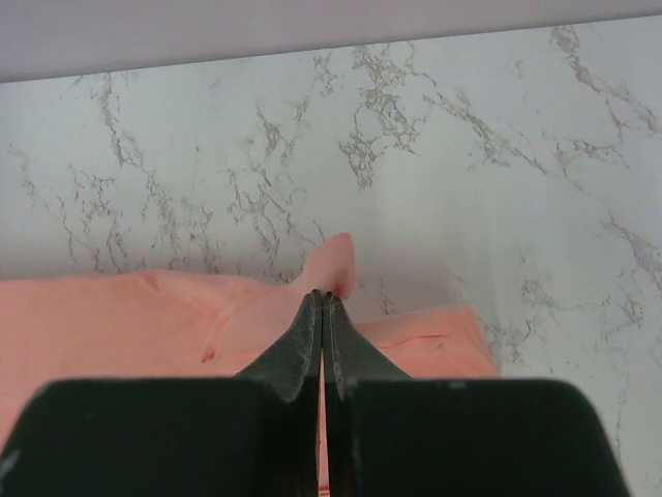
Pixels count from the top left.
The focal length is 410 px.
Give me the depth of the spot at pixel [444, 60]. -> About 34.9 centimetres
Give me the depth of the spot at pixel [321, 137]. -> About 35.1 centimetres
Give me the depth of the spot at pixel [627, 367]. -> About 27.8 centimetres
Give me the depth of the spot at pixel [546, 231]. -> About 30.6 centimetres
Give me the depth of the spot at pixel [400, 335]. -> About 27.8 centimetres
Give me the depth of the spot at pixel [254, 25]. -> About 34.7 centimetres
